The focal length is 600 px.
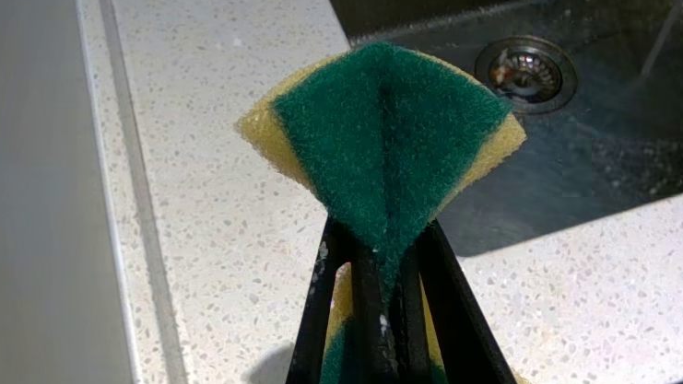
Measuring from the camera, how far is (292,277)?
33.5 cm

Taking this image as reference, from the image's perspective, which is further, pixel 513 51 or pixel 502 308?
pixel 513 51

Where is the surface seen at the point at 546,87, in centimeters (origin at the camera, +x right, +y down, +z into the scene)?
(23.7, -11.9, 71.1)

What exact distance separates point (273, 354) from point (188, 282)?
6.6 cm

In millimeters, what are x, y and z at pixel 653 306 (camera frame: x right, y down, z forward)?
(168, 62, 322)

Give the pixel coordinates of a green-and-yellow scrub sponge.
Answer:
(381, 138)

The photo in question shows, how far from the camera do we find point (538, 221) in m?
0.612

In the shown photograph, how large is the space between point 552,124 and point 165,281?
0.501 metres

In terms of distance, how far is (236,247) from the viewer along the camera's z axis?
1.135 feet

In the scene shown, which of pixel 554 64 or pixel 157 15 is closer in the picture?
pixel 157 15

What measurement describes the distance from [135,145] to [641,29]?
2.153 feet

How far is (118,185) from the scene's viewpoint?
12.47 inches

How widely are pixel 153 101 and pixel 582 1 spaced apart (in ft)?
1.953

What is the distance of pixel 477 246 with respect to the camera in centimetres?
59.1

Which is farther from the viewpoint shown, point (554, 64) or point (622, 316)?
point (554, 64)

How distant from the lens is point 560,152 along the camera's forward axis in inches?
26.00

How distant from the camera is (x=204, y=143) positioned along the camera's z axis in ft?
1.274

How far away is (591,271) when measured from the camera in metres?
0.334
